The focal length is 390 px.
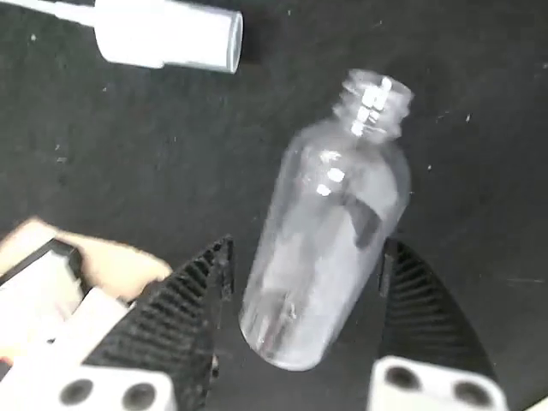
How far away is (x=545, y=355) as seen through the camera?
192 millimetres

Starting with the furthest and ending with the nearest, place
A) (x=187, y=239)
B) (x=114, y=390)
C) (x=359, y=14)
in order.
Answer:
(x=187, y=239)
(x=359, y=14)
(x=114, y=390)

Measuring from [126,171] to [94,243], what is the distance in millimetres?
51

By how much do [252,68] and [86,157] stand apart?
84 mm

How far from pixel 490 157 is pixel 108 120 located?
0.150 metres

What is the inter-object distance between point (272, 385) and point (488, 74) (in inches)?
7.74

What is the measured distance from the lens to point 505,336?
0.624 feet

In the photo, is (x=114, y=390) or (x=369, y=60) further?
(x=369, y=60)

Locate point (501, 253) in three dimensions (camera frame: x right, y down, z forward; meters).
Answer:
(0.099, 0.022, 0.167)

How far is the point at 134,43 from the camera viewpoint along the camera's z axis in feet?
0.423

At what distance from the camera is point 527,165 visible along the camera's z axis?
0.482 ft

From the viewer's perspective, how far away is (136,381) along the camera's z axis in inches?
2.99

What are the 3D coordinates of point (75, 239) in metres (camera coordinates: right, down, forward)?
(-0.097, 0.019, 0.197)

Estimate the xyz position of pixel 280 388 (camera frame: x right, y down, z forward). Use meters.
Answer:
(0.007, 0.112, 0.233)

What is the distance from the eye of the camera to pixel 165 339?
90 mm

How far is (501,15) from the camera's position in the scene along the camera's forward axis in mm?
123

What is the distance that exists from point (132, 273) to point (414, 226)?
0.467ft

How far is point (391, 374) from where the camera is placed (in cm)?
7.7

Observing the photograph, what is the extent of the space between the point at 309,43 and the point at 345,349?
15.7cm

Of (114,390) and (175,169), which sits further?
(175,169)

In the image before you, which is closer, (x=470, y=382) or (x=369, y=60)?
(x=470, y=382)

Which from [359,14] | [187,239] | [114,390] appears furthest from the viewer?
[187,239]

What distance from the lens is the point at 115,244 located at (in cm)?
19.6
